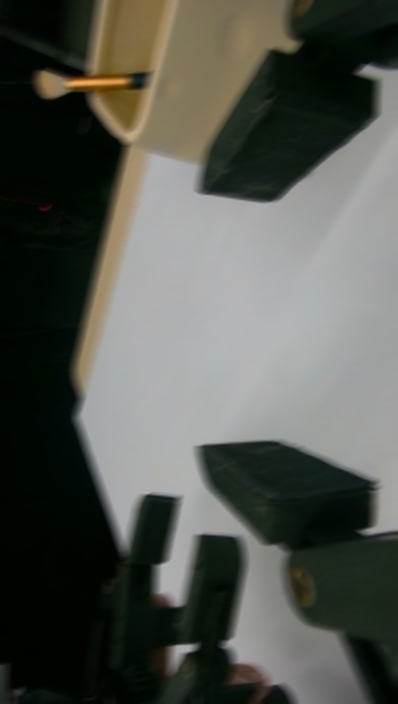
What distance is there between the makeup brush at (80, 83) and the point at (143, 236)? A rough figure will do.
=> 0.20 m.
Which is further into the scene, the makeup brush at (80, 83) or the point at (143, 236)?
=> The point at (143, 236).
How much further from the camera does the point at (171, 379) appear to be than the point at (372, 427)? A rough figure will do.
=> 0.17 m.
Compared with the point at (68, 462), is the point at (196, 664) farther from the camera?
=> No.
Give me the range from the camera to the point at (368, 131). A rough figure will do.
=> 0.19 m.
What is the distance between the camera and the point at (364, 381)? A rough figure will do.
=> 0.21 m.
